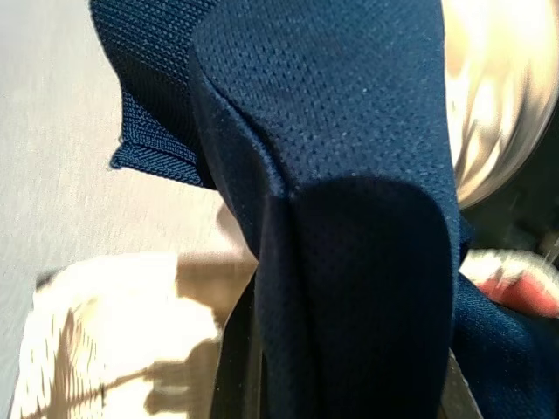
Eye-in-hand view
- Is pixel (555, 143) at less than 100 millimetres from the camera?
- No.
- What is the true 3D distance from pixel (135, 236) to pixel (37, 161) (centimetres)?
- Looks like 26.1 centimetres.
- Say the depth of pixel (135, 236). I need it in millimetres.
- Roughly 624 millimetres from the viewpoint.
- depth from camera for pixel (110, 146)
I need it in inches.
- Close to 28.3 inches.
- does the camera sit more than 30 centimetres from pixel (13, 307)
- Yes.
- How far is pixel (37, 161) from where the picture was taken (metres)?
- I'd estimate 0.668 metres.
